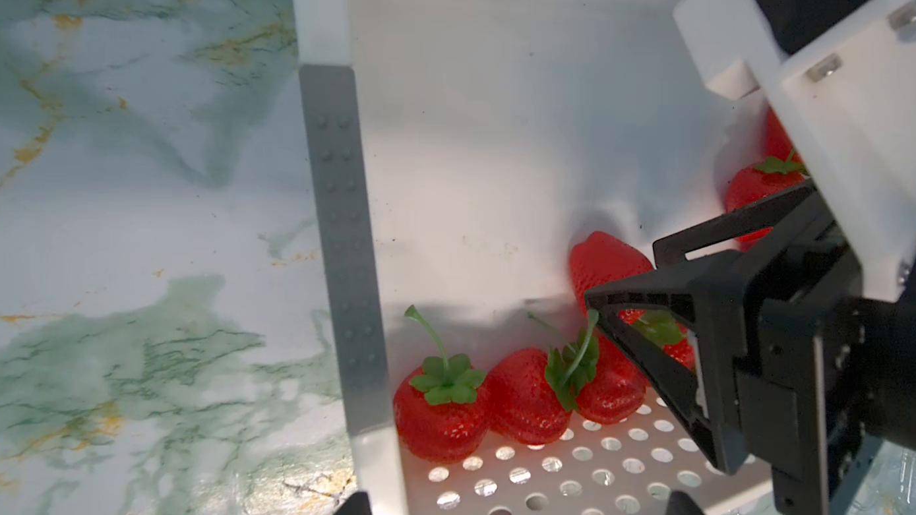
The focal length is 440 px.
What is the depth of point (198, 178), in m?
0.157
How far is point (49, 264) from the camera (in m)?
0.144
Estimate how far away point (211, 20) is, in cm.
15.2
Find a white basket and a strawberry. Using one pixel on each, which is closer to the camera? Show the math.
White basket: at (543, 122), depth ≈ 20.5 cm
Strawberry: at (438, 400), depth ≈ 17.2 cm
Comparison: 17.2 < 20.5
Closer to the camera: strawberry
